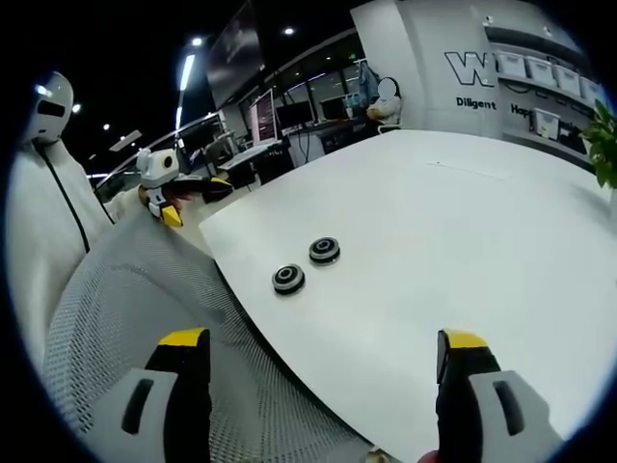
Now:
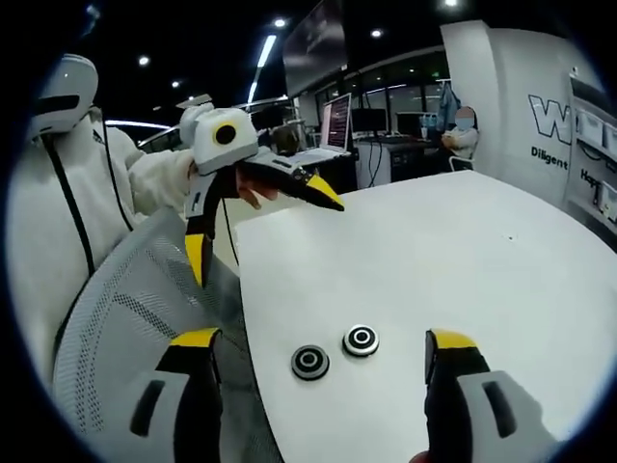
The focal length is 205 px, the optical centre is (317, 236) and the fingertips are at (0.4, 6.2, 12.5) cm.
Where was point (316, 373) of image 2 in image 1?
[294, 282]
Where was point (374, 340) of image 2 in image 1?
[334, 246]
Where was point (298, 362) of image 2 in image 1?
[277, 278]
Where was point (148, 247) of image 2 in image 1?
[131, 232]
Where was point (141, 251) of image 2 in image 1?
[126, 235]
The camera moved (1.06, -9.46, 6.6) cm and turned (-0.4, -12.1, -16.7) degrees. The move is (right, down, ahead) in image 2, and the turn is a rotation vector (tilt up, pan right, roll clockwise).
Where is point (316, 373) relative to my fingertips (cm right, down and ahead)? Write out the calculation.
Match in image 1: (294, 282)
Lens distortion: too large to triangulate
Estimated depth ≈ 18.4 cm
Right of the camera ≈ -0.1 cm
Down from the camera ≈ 14.6 cm
Offset = (right, down, depth) - fingertips = (-0.1, 14.6, 18.4) - (0.4, 6.2, 12.5) = (-0.5, 8.4, 5.9) cm
Between the fingers? no
